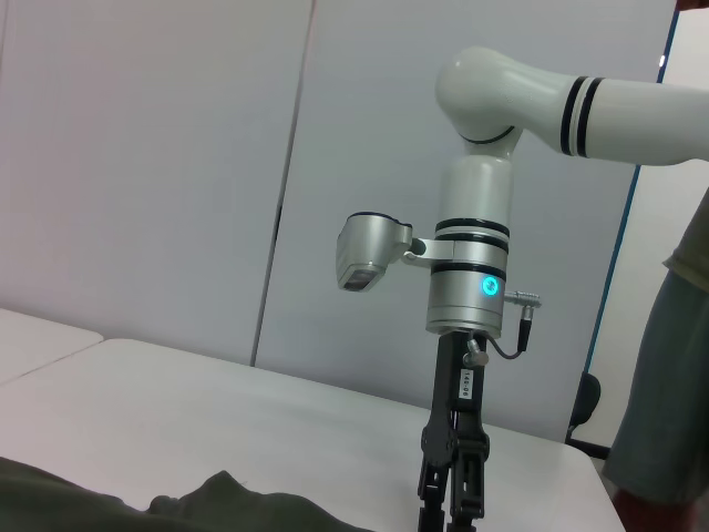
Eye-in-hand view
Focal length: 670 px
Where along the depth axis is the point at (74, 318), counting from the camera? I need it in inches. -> The camera is 34.9 in from the point at (74, 318).
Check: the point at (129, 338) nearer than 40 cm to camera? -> No
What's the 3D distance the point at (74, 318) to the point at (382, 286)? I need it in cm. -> Around 40.6 cm, point to point.
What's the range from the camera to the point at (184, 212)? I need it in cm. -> 84.3 cm, roughly.
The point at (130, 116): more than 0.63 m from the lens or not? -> Yes
